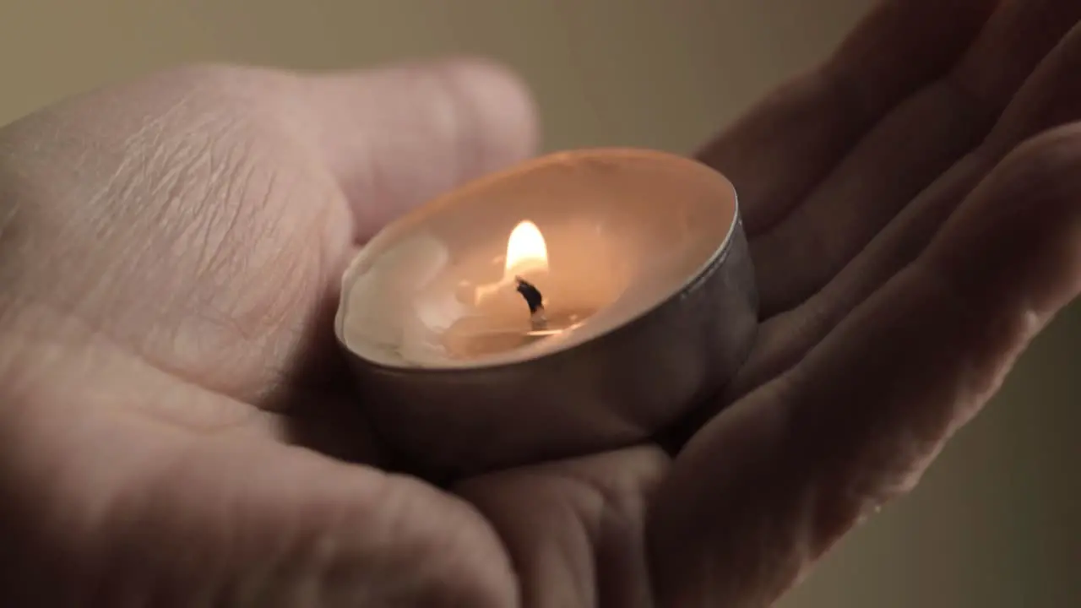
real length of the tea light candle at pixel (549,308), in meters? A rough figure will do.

About 0.04 m.

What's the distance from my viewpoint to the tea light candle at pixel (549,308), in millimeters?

About 168 mm.

